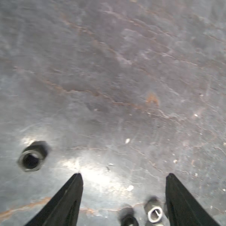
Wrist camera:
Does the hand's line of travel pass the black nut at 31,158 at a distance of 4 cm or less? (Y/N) N.
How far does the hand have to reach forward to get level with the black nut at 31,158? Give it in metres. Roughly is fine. 0.03 m.
